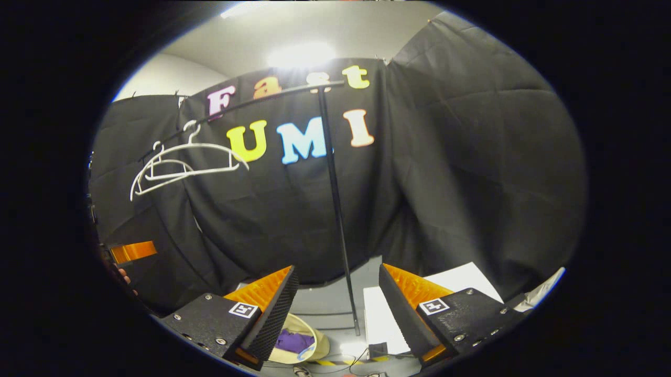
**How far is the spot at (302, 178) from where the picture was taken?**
Looks like 1133 millimetres.

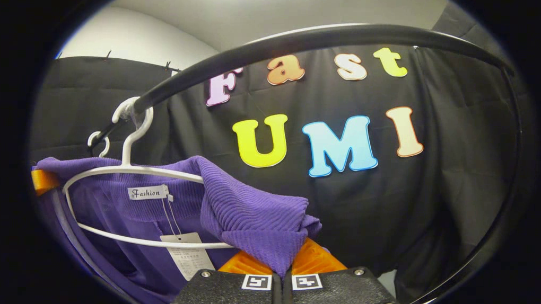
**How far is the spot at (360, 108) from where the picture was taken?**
Looks like 805 millimetres.

